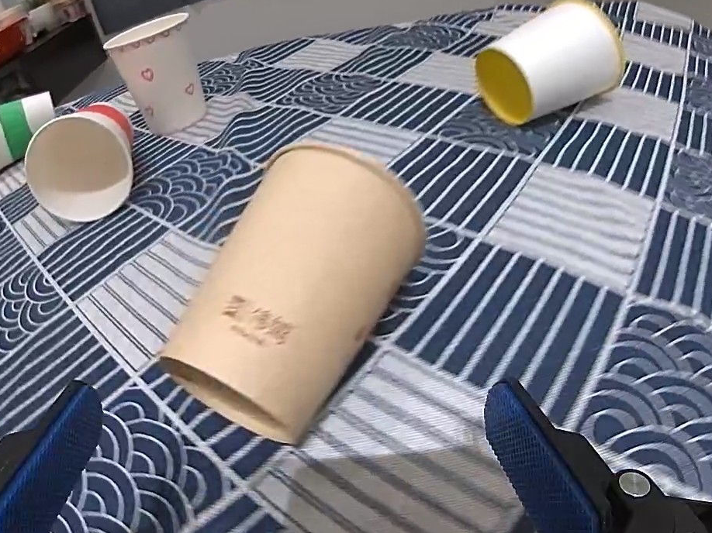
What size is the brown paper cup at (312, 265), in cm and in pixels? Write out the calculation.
True size ≈ 10.0 cm
Endpoints: (226, 416), (373, 160)
Size in the image = √((373 - 226)² + (416 - 160)²) = 295 px
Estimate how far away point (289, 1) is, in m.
0.974
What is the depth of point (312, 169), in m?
0.155
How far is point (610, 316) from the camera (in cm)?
15.4
